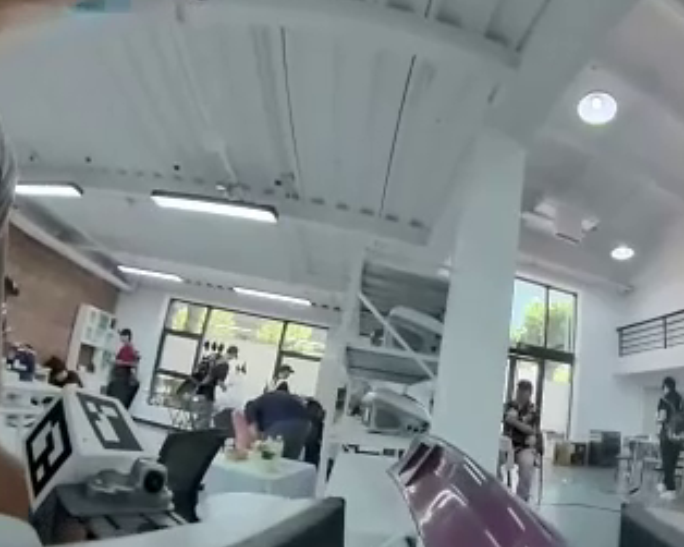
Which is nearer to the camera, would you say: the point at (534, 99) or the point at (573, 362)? the point at (534, 99)
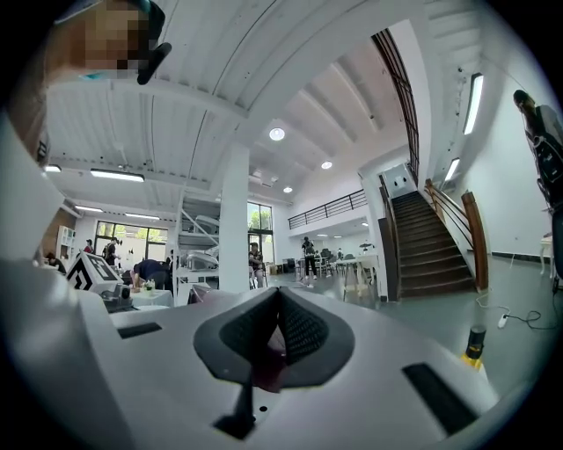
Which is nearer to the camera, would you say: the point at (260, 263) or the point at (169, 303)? the point at (169, 303)
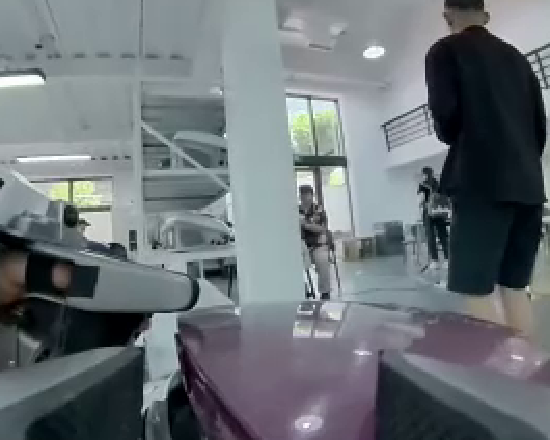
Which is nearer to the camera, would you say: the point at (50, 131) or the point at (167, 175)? the point at (167, 175)
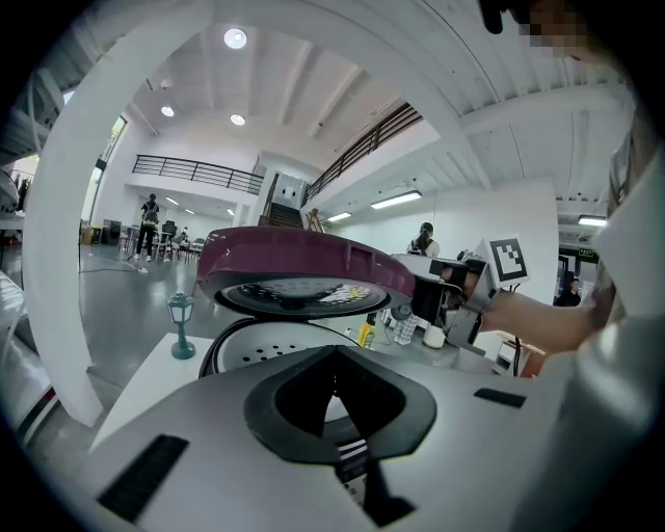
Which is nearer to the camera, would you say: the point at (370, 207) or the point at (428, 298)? the point at (428, 298)
